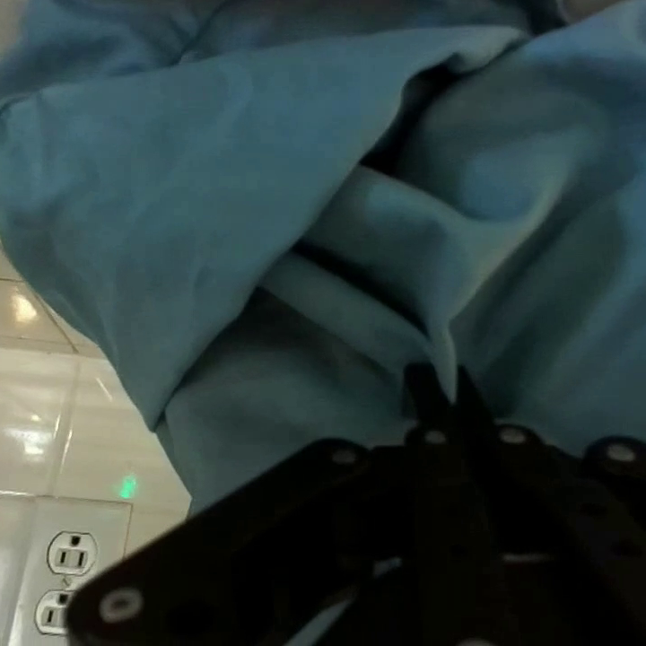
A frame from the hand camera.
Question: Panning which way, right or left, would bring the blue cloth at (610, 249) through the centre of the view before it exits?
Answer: right

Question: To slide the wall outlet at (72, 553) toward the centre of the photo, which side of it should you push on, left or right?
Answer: left

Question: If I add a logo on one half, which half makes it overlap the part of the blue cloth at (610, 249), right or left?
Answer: right

